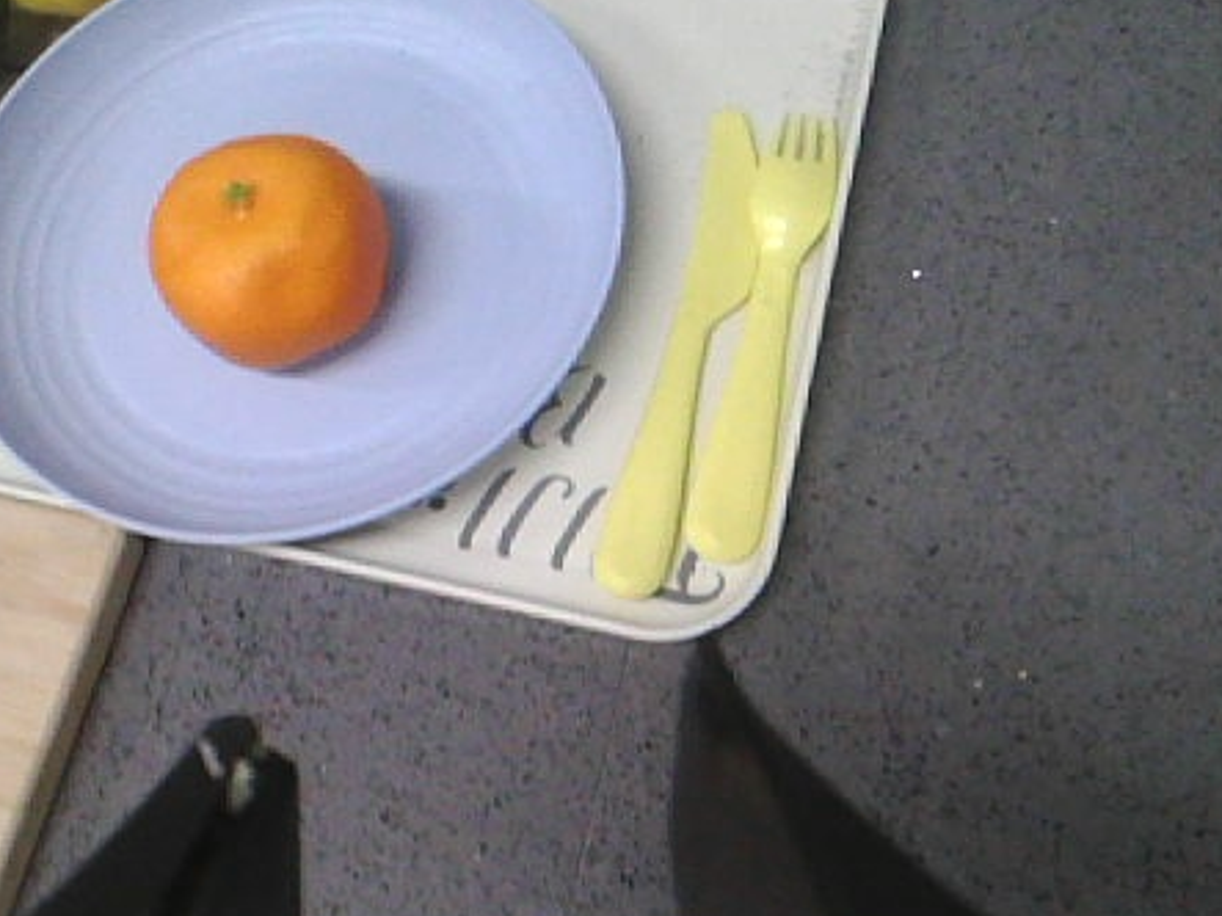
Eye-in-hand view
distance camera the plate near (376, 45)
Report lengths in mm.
Roughly 495 mm from the viewpoint.

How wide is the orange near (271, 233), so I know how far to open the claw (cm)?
Around 7.2 cm across.

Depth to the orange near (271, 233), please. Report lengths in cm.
It's 39.9 cm away.

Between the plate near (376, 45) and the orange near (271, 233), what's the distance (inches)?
Roughly 5.1 in in a straight line.

